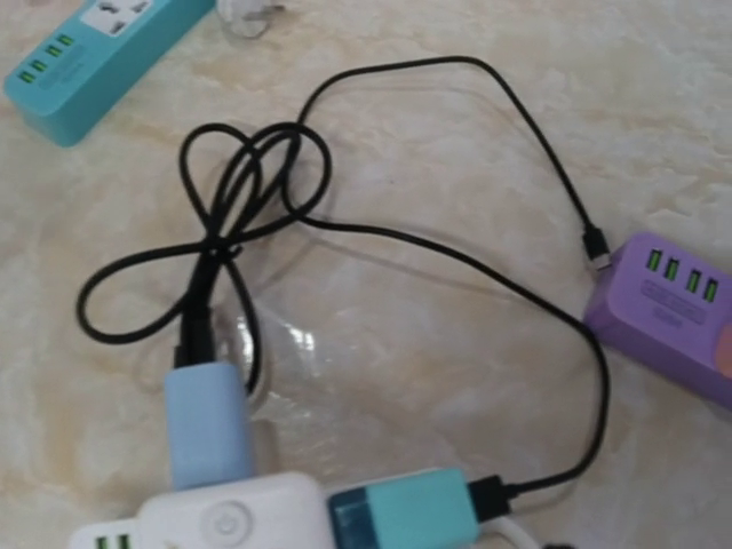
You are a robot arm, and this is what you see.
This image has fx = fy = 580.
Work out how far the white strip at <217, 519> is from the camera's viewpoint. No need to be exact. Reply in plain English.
In this image, the depth of the white strip at <217, 519> is roughly 16cm.
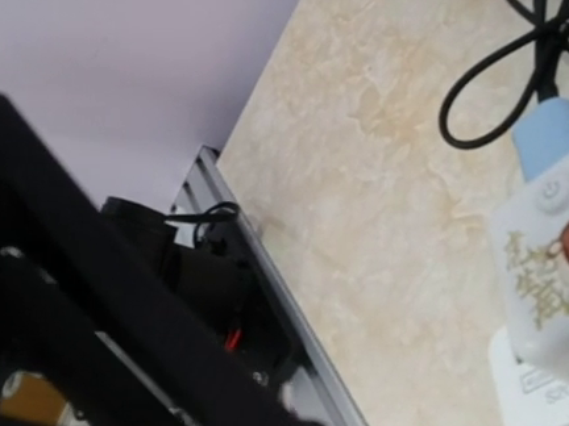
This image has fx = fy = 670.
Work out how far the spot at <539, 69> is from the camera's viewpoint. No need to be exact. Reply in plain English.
In this image, the depth of the spot at <539, 69> is roughly 27cm.
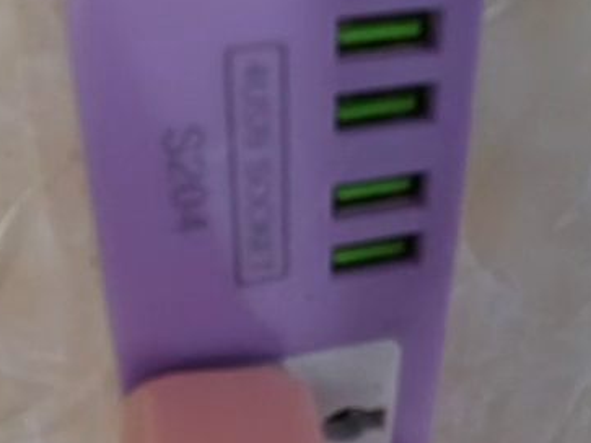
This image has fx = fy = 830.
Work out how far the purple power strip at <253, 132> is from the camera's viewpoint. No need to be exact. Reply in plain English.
In this image, the depth of the purple power strip at <253, 132> is roughly 9cm.
